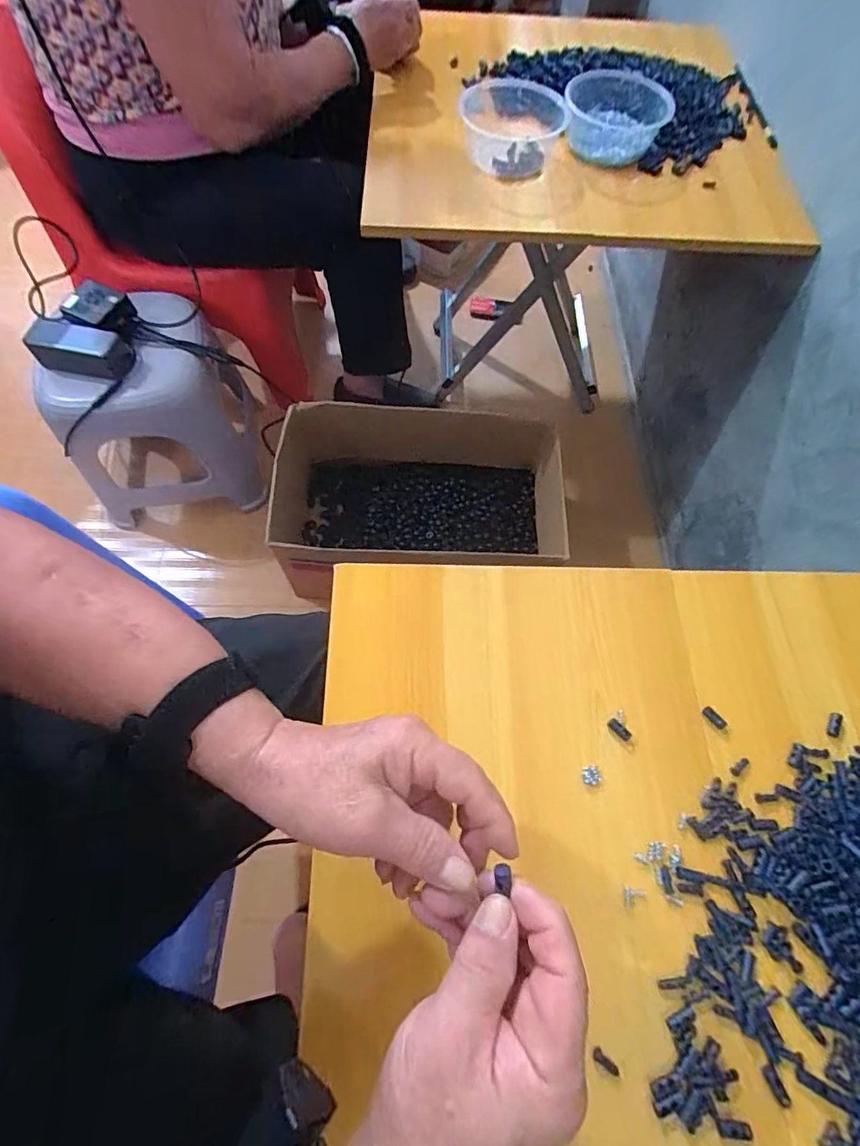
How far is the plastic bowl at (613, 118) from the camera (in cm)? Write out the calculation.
Endpoints: (566, 115), (674, 115)
Real size ~ 14.6 cm
Size in the image = 674 - 566 = 108 px
Focal length ~ 510 px
Distance = focal length * real size / size in the image = 510 * 14.6 / 108 = 68.9 cm
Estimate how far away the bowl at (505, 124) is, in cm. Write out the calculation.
Endpoints: (459, 114), (566, 114)
Real size ~ 14.7 cm
Size in the image = 566 - 459 = 107 px
Distance = focal length * real size / size in the image = 510 * 14.7 / 107 = 70.1 cm
